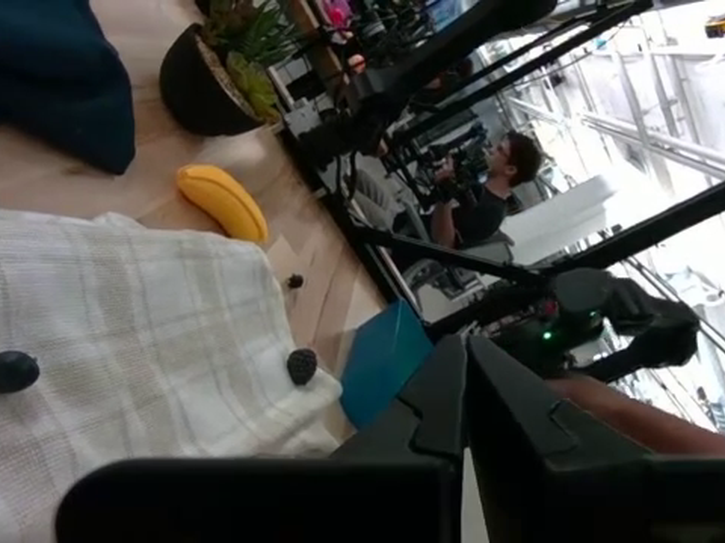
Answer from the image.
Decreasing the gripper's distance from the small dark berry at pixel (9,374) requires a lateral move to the left.
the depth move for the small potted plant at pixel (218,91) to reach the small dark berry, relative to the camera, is closer
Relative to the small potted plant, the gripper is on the right.
